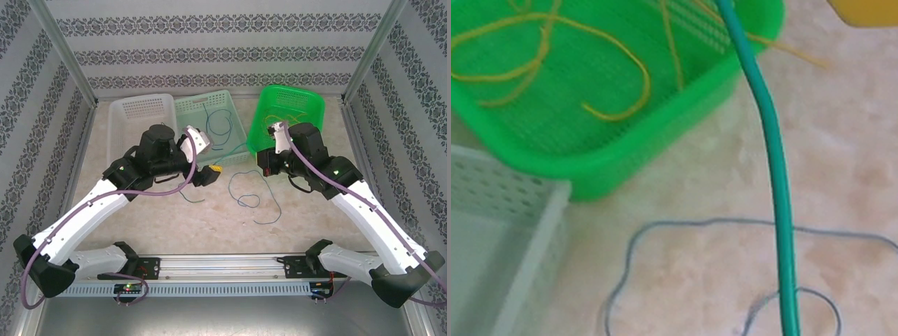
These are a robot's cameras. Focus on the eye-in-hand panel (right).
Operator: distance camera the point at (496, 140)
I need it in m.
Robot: Around 0.379 m.
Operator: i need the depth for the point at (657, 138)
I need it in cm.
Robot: Around 40.0 cm.
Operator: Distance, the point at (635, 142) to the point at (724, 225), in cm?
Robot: Around 11.3 cm.
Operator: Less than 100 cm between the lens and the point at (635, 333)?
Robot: Yes.
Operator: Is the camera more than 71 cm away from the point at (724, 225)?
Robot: No.
